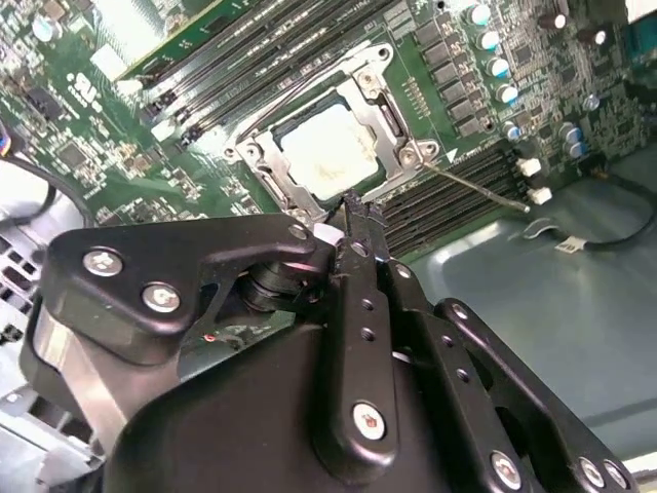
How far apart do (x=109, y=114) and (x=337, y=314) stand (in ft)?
0.61

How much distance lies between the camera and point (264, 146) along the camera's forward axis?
0.21 metres

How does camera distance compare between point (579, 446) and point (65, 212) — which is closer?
point (579, 446)

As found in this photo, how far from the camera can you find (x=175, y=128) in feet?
0.65

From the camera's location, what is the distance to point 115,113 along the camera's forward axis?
0.21 m

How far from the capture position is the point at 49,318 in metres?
0.07

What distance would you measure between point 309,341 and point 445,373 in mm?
28

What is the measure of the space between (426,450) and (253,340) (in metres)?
0.24

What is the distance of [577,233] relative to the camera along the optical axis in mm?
209

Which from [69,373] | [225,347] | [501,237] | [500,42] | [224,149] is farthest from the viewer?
[225,347]

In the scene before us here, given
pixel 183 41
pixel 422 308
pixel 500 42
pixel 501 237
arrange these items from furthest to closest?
pixel 501 237, pixel 500 42, pixel 183 41, pixel 422 308

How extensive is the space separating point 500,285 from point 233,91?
0.557ft

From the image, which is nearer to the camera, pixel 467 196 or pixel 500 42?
pixel 500 42

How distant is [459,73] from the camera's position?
0.653 ft

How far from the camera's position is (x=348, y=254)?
4.63 inches

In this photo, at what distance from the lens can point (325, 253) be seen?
0.12 meters

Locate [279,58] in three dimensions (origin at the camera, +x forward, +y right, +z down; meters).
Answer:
(0.194, -0.022, -0.089)

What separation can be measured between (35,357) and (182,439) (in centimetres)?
4.0

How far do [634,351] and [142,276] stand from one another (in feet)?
0.57

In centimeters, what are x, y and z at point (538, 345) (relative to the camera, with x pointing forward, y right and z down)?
(17.8, 9.3, 4.4)

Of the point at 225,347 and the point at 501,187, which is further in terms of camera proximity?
the point at 225,347

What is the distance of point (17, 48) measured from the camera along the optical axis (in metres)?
0.19

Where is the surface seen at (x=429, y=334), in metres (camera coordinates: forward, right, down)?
(0.092, 0.023, 0.020)
